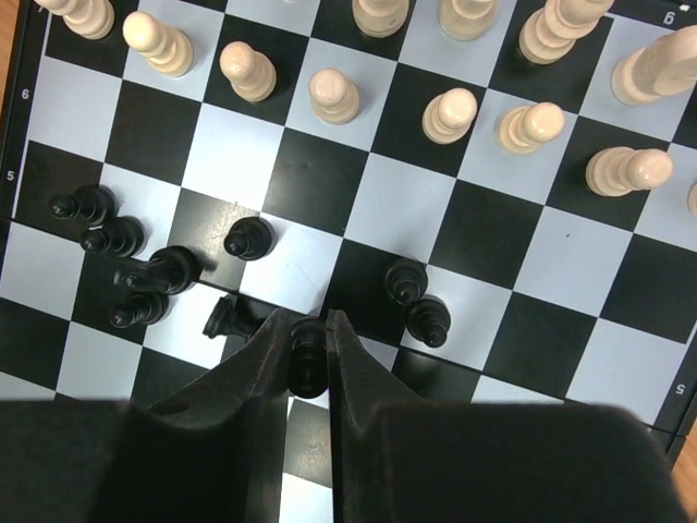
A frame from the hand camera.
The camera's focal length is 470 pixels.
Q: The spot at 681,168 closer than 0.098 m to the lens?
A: no
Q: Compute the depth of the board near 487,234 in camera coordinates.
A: 0.167 m
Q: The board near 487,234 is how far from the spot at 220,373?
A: 0.110 m
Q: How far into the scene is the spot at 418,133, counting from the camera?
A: 0.163 m
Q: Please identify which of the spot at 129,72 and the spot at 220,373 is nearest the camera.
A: the spot at 220,373
